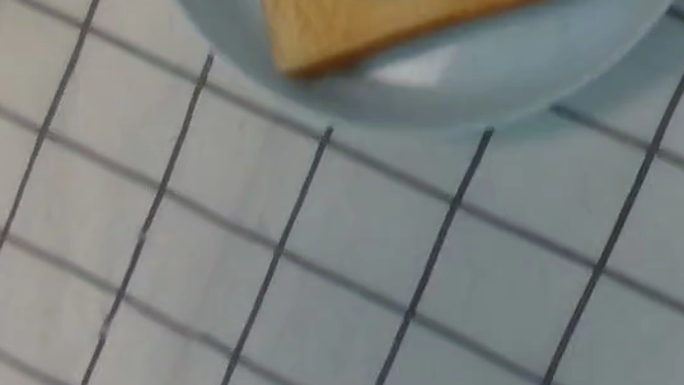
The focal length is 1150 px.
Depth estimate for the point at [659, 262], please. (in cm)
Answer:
~33 cm
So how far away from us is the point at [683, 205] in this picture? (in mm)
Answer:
~322 mm
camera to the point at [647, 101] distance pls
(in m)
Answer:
~0.33 m
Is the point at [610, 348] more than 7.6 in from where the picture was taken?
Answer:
yes
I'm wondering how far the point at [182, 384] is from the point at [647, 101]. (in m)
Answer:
~0.18 m
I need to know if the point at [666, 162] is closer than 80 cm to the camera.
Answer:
yes
